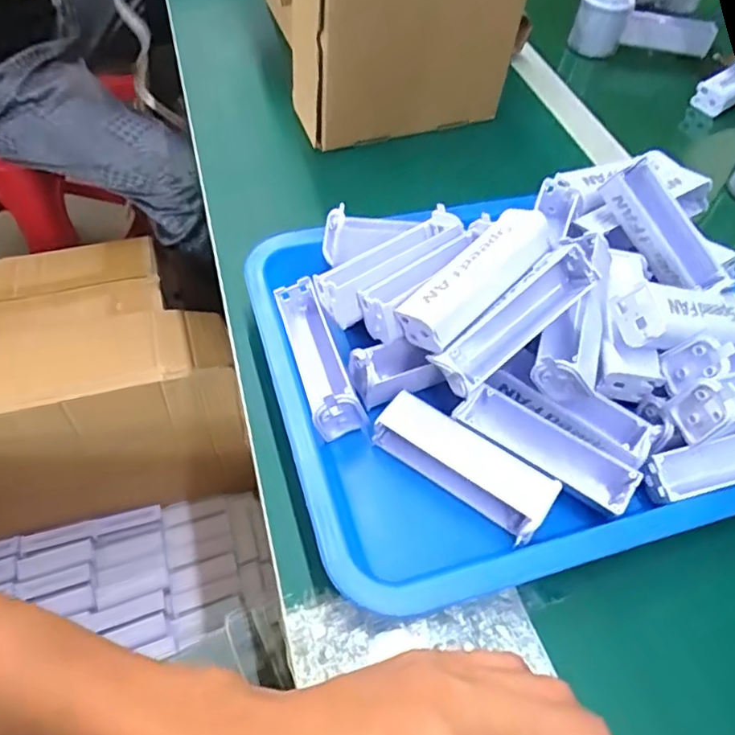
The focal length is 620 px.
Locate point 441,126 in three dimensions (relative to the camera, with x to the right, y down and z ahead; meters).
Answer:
(0.071, -0.231, 0.590)

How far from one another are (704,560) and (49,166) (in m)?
1.01

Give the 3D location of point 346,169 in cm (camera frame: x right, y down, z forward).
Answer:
(-2.0, -18.3, 56.9)

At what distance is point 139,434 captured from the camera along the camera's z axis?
0.86m

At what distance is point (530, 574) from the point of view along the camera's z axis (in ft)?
0.98

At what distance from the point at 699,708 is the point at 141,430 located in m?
0.72

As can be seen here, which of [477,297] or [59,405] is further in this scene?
[59,405]

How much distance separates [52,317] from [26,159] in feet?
0.89

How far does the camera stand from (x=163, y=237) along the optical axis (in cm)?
104.4

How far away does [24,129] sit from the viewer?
0.93 metres

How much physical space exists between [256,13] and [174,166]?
0.881 ft

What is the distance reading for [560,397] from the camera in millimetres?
361

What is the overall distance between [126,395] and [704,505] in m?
0.65

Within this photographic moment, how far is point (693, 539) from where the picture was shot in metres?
0.34

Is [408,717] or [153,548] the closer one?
[408,717]

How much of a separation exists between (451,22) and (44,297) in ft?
2.38

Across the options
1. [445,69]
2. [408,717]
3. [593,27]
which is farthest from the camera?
[593,27]

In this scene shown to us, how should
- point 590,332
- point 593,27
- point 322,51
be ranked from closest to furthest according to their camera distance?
point 590,332 → point 322,51 → point 593,27

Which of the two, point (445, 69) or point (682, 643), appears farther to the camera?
point (445, 69)

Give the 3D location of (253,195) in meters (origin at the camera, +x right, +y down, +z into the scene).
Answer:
(-0.100, -0.152, 0.543)

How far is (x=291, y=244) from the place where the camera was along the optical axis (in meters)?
0.43

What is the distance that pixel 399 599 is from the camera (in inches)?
11.27

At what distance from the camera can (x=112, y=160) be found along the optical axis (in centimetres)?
91.9
